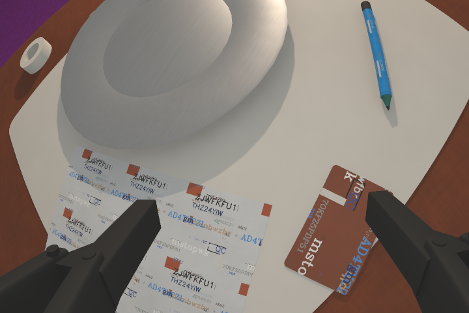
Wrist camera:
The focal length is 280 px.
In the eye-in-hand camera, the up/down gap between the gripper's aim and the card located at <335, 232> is 54 mm down.
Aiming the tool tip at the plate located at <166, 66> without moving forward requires 92 mm left and 68 mm up.
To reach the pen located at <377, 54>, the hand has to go right.
